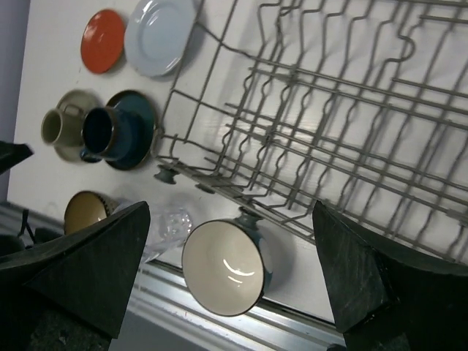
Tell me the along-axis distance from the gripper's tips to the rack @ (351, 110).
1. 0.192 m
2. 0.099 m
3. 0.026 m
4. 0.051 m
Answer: 1
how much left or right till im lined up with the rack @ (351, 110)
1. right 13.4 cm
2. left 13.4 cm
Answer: 1
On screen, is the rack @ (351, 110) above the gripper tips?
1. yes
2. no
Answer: 1
